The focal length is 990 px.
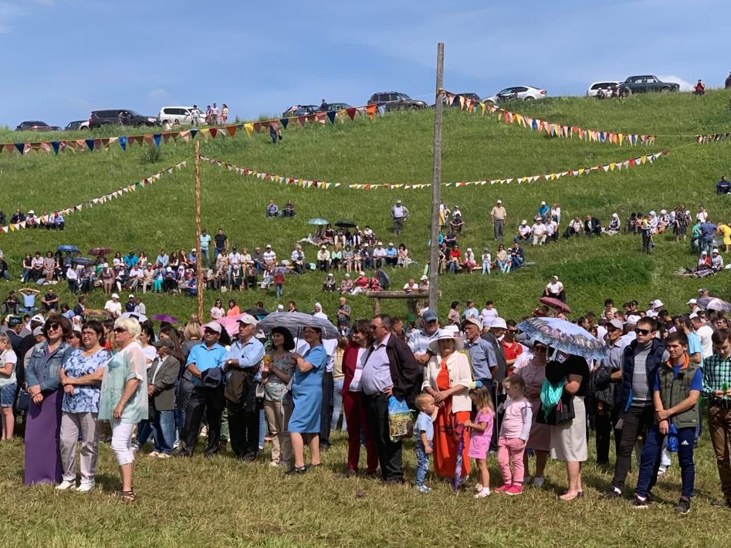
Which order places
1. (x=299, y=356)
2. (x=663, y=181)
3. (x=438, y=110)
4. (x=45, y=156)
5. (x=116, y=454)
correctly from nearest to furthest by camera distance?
(x=116, y=454), (x=299, y=356), (x=438, y=110), (x=663, y=181), (x=45, y=156)

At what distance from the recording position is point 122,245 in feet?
119

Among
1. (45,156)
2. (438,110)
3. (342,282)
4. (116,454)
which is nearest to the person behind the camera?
(116,454)

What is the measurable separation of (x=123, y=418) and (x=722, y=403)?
564cm

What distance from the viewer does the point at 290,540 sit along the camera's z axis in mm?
7720

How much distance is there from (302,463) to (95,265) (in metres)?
22.5

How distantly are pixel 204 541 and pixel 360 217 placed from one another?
31600 millimetres

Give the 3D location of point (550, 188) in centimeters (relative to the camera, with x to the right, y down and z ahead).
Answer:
(781, -360, 4160)

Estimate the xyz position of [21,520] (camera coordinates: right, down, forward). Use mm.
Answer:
(-2867, 2058, 8212)

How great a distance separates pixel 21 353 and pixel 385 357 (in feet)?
21.2

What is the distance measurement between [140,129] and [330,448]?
157 feet

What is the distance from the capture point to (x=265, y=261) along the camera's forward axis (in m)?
31.3

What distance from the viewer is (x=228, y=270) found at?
30735 millimetres

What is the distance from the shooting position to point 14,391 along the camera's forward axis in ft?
43.7

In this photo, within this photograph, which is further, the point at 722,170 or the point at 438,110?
the point at 722,170

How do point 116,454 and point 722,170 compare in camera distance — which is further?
point 722,170

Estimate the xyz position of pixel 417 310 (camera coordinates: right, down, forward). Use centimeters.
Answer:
(103, 72, 1942)

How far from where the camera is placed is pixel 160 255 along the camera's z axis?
31.6 m

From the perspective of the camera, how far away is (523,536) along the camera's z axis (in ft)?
26.3

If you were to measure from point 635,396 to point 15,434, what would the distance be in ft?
28.8

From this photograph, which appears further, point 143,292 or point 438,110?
point 143,292

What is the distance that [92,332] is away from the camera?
31.7 ft

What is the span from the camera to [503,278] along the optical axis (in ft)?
97.9
